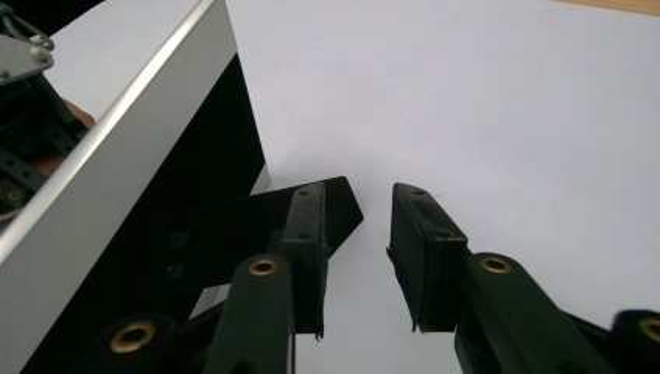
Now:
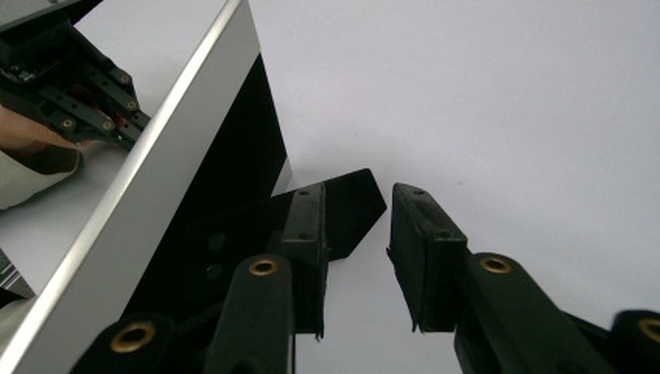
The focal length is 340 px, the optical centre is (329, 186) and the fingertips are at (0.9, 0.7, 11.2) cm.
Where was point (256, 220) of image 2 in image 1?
[222, 218]
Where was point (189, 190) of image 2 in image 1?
[150, 185]
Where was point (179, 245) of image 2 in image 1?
[138, 240]
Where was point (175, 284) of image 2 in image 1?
[131, 282]
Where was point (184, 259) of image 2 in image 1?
[143, 256]
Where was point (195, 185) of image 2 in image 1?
[158, 178]
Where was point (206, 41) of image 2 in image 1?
[177, 34]
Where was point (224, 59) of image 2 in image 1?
[197, 54]
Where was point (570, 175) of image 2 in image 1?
[545, 192]
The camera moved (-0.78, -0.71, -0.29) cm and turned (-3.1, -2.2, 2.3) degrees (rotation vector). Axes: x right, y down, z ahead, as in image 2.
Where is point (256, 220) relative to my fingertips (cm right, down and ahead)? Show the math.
In image 1: (222, 218)
Lens distortion: small
With the camera's turn undone = (222, 218) rotated by (3.1, 2.2, -2.3) degrees = (238, 203)
Shift in x = 238 - 256 = -18 px
Pixels from centre = 238 - 329 = -91 px
Depth = (focal length × move right - pixels from centre × move ahead) / shift = (340 × (-0.78) - (-91) × (-0.29)) / (-18) = (-265.2 - 26.39) / (-18) = -291.59 / (-18) = 16.2 cm
Right of the camera = (x - centre x) × depth / focal length = (256 - 329) × 16.2 / 340 = -3.5 cm
Down from the camera = (y - centre y) × depth / focal length = (220 - 186) × 16.2 / 340 = 1.6 cm
From the fingertips = (right, down, depth) - fingertips = (-3.5, 1.6, 16.2) - (0.9, 0.7, 11.2) = (-4.4, 0.9, 5.0) cm
Between the fingers? no
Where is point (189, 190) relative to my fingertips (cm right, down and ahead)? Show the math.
In image 1: (150, 185)
Lens distortion: small
With the camera's turn undone = (150, 185) rotated by (3.1, 2.2, -2.3) degrees = (166, 174)
Shift in x = 166 - 189 = -23 px
Pixels from centre = 166 - 329 = -163 px
Depth = (focal length × move right - pixels from centre × move ahead) / shift = (340 × (-0.78) - (-163) × (-0.29)) / (-23) = (-265.2 - 47.27) / (-23) = -312.47 / (-23) = 13.6 cm
Right of the camera = (x - centre x) × depth / focal length = (189 - 329) × 13.6 / 340 = -5.6 cm
Down from the camera = (y - centre y) × depth / focal length = (190 - 186) × 13.6 / 340 = 0.2 cm
From the fingertips = (right, down, depth) - fingertips = (-5.6, 0.2, 13.6) - (0.9, 0.7, 11.2) = (-6.5, -0.5, 2.4) cm
Between the fingers? no
